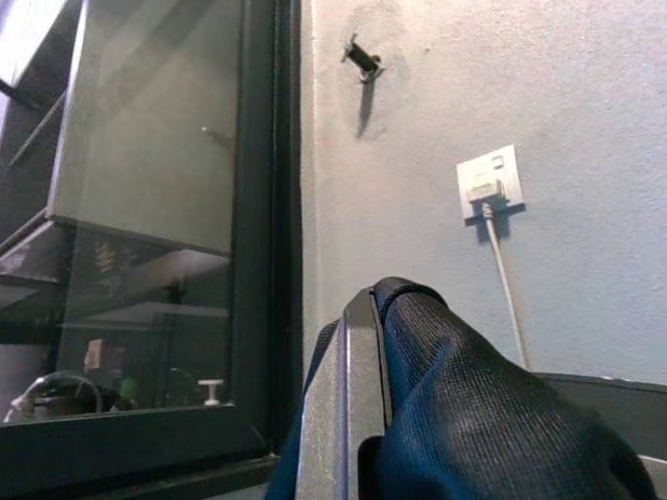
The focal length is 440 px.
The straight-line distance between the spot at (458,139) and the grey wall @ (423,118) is seventy-six millimetres.
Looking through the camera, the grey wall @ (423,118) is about six hundred thirty millimetres away.
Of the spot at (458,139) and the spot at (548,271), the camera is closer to the spot at (548,271).
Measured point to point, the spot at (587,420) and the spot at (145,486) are five hundred eighty-five millimetres apart.
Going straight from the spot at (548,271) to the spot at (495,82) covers two hundred fifty-seven millimetres.
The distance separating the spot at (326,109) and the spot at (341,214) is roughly two hundred twenty-six millimetres.
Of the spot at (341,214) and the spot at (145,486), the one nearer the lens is the spot at (145,486).
